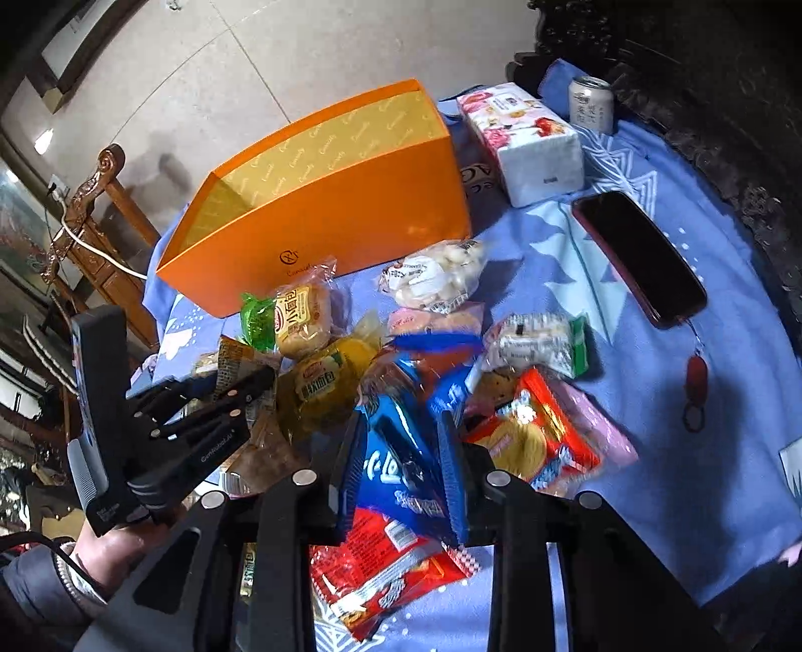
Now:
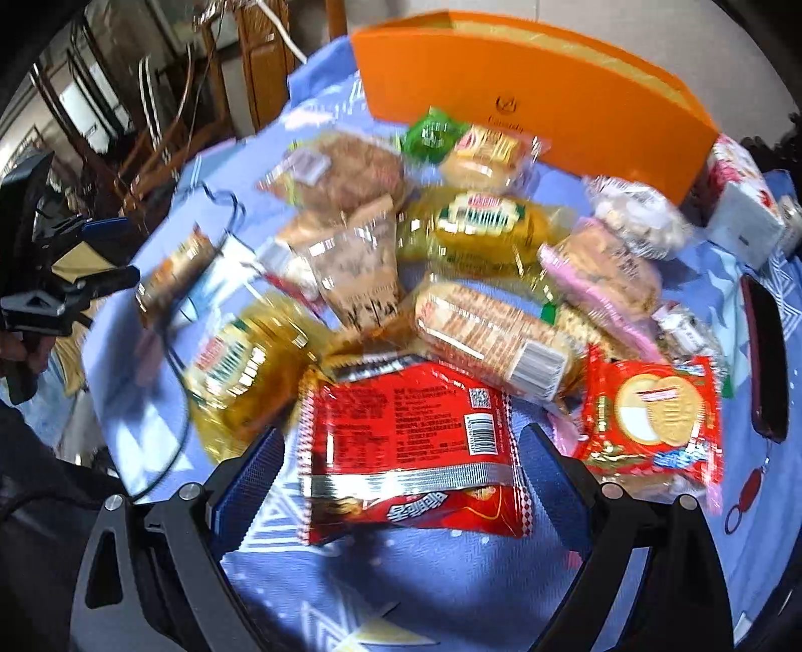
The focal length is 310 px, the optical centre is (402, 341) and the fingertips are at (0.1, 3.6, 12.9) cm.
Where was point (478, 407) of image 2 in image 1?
[389, 518]
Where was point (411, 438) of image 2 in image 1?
[364, 558]
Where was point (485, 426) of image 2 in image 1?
[399, 527]
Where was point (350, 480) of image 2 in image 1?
[349, 598]
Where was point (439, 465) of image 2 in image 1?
[386, 565]
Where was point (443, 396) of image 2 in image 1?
[367, 523]
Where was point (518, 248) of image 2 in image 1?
[353, 380]
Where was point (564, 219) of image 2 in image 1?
[377, 327]
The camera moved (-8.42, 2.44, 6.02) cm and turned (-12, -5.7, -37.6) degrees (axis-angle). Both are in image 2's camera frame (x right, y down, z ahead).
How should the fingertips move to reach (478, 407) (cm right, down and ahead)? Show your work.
In image 1: (389, 518)
Lens distortion: too large to triangulate
Depth ≈ 14.2 cm
Right of the camera ≈ 3.6 cm
Down from the camera ≈ 3.2 cm
Offset = (right, down, depth) - fingertips = (3.6, 3.2, 14.2) - (0.1, 3.6, 12.9) = (3.5, -0.4, 1.3) cm
Would closing now pinch that exact spot? maybe
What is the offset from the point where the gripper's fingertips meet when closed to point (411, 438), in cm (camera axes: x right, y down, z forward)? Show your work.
In image 1: (364, 558)
Lens distortion: too large to triangulate
Depth ≈ 13.6 cm
Right of the camera = (x - centre x) * depth / focal length = (411 - 402) * 13.6 / 310 = 0.4 cm
Down from the camera = (y - centre y) * depth / focal length = (438 - 341) * 13.6 / 310 = 4.3 cm
Offset = (right, down, depth) - fingertips = (0.4, 4.3, 13.6) - (0.1, 3.6, 12.9) = (0.3, 0.7, 0.7) cm
Would closing now pinch that exact spot? yes
